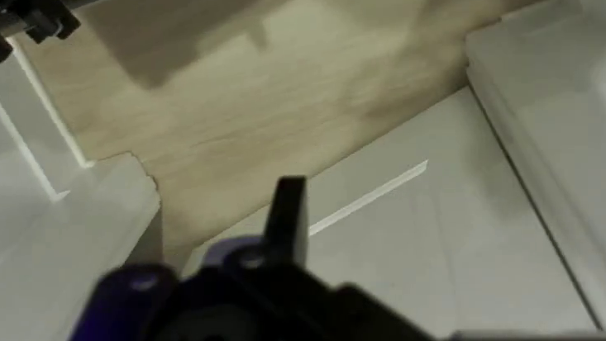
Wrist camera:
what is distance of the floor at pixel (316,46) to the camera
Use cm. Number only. 132.8
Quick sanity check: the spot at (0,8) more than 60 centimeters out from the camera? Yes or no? No.
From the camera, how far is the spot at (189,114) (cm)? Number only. 142.3
